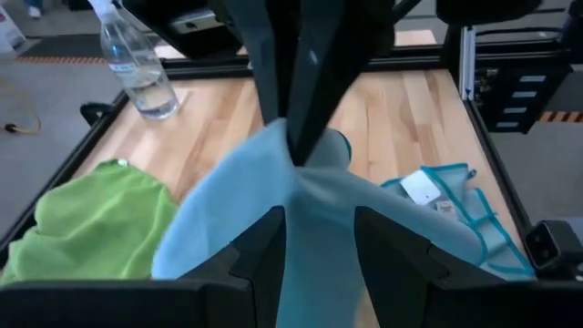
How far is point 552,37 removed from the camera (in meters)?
0.628

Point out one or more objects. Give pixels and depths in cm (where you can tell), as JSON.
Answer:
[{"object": "pale blue towel", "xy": [264, 187], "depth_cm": 12.0}, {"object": "hanging cloth", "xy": [309, 228]}]

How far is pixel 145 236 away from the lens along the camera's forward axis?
0.435 meters

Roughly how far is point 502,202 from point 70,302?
501mm

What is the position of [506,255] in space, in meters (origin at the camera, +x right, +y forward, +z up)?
(0.260, 0.359, -0.109)

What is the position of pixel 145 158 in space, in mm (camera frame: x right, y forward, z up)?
(-282, 557, 17)

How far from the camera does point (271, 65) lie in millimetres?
124

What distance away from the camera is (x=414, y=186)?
41.6 cm

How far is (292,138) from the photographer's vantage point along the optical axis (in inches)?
4.66

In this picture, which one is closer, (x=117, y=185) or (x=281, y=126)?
(x=281, y=126)

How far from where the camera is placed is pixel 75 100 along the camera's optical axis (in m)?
2.335

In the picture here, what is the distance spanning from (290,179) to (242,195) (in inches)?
0.87

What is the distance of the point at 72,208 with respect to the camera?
46.3cm

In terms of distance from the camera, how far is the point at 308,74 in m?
0.115

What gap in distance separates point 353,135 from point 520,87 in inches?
16.41

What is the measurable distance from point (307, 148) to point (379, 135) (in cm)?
44.2

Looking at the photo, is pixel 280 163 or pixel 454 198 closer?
pixel 280 163

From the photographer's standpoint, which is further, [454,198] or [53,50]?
[53,50]
